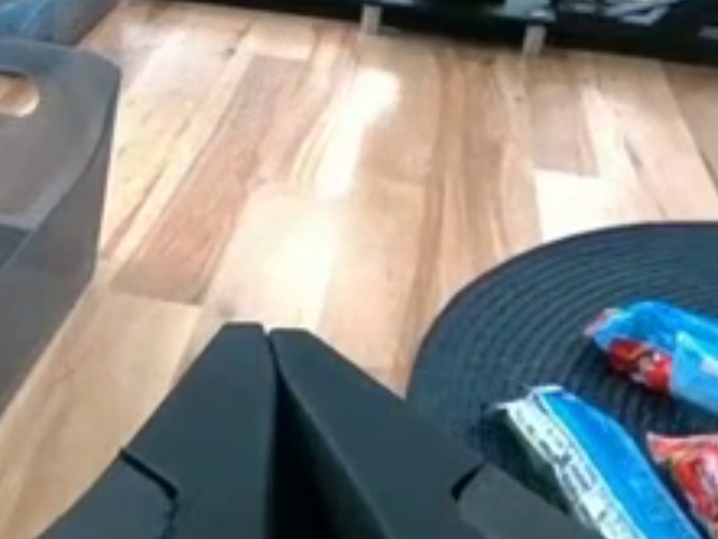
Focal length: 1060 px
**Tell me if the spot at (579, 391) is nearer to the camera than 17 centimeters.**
no

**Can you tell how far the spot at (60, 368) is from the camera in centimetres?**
36.4 centimeters

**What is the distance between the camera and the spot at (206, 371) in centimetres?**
9.1 centimeters

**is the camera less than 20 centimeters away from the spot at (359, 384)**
yes

